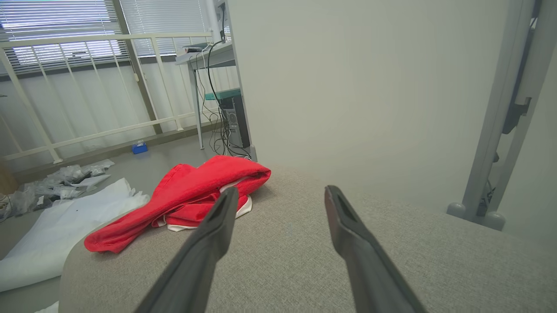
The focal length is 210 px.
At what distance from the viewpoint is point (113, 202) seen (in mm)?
1128

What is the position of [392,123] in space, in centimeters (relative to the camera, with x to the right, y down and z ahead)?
(30.7, -13.5, 57.1)

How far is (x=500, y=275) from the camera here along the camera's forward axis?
0.676 feet

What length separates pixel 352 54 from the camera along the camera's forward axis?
1.925ft

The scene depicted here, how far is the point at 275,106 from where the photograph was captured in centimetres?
91.2

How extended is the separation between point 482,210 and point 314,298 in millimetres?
536

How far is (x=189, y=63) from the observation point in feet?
5.153

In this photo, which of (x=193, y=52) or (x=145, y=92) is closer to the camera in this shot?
(x=193, y=52)

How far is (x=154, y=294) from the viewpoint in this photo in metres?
0.056

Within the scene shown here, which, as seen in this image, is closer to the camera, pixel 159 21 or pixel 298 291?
pixel 298 291

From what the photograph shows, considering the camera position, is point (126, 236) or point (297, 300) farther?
point (126, 236)

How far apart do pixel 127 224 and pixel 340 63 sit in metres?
0.647

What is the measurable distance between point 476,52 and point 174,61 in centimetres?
249.1

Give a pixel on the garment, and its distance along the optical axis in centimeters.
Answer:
(183,201), 34.8 centimeters

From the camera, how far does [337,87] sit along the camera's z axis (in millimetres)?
656

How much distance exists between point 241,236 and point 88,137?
2319 mm

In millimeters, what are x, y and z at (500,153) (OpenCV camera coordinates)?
(467, -43, 431)

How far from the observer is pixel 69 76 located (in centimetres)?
169.2
